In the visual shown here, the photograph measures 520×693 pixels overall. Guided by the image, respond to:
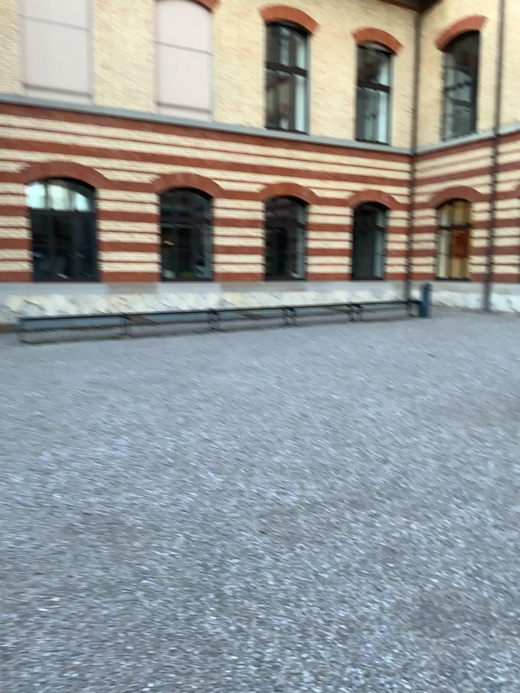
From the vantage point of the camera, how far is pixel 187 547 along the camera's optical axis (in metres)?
3.12

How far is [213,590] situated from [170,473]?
1.56m

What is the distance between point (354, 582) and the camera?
278cm

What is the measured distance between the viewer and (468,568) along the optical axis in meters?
2.92

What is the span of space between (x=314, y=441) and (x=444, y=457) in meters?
1.07

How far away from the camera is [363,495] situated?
381 centimetres

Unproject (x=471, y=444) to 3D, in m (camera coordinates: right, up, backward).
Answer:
(1.79, -0.88, -4.81)

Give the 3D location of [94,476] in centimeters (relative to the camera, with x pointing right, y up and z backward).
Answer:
(-118, -99, -411)

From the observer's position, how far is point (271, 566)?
9.59 feet

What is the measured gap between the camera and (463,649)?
232 centimetres

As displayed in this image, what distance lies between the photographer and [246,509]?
11.8 feet

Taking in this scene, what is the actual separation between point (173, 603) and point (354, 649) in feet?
2.71

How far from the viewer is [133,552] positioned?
3059mm

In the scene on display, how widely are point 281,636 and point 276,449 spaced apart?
7.72 ft

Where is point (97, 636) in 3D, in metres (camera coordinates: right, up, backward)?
(-0.67, -1.24, -2.38)

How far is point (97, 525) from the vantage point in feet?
11.1
